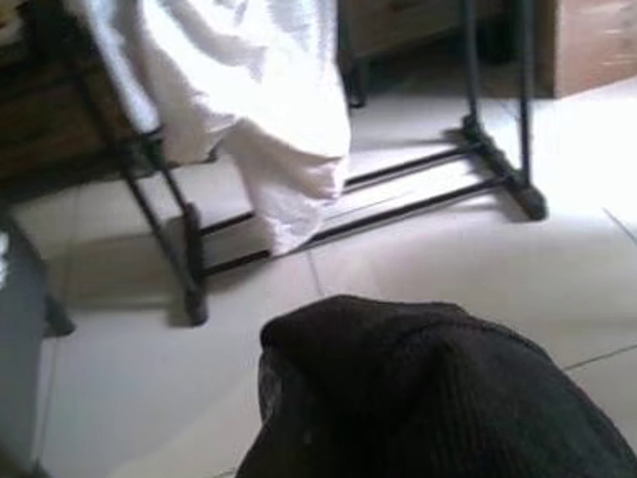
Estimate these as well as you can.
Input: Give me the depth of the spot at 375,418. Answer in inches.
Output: 2.6in from the camera.
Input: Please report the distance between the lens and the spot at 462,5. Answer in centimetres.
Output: Maybe 130.6cm.
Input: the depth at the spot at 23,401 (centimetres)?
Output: Approximately 93.8cm.
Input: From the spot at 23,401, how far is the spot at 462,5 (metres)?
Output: Approximately 1.030m.
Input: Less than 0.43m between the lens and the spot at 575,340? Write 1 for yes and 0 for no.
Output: 0
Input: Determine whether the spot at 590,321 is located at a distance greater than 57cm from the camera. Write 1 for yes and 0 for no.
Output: 1
